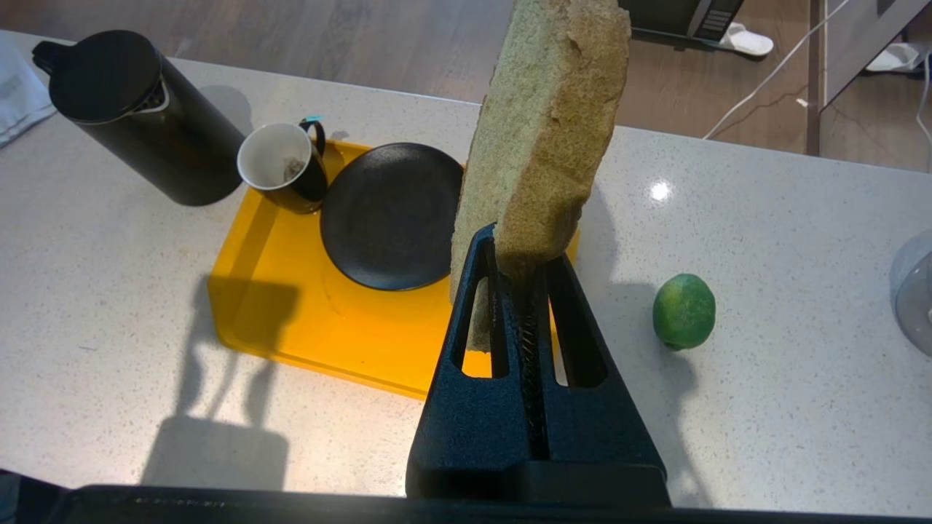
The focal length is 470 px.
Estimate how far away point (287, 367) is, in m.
0.565
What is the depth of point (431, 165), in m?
0.613
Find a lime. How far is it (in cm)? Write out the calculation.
Pixel: (684, 311)
Opposite edges: (684, 273), (684, 349)
Size in pixels = 349 − 273 = 76 px
True size ≈ 8.3 cm
Depth = focal length × true size ÷ size in pixels = 470 × 8.3 ÷ 76 = 51.3 cm
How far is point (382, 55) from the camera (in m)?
1.731
